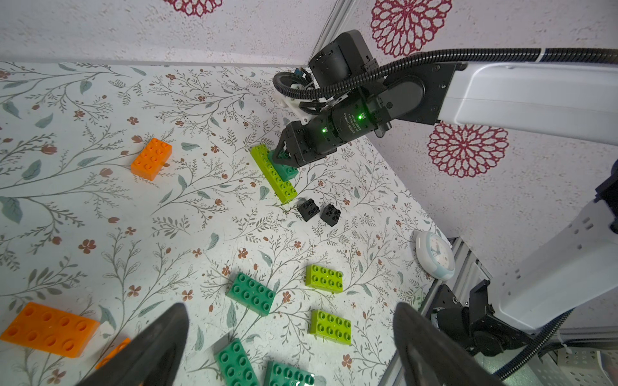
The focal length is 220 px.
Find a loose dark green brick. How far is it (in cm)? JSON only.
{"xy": [250, 293], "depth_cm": 30.7}
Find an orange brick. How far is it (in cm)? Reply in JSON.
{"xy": [50, 329], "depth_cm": 21.4}
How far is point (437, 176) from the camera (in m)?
0.648
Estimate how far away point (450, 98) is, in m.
0.230
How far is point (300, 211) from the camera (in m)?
0.437
